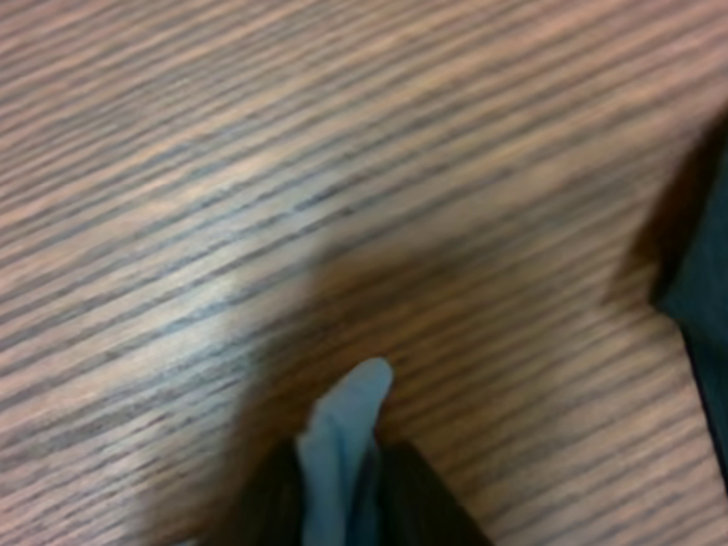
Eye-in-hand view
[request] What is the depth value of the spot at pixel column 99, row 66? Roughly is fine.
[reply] 10 centimetres.
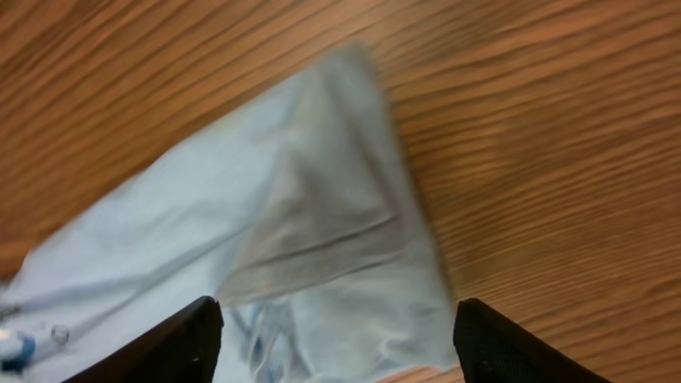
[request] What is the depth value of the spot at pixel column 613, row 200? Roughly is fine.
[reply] 19 centimetres.
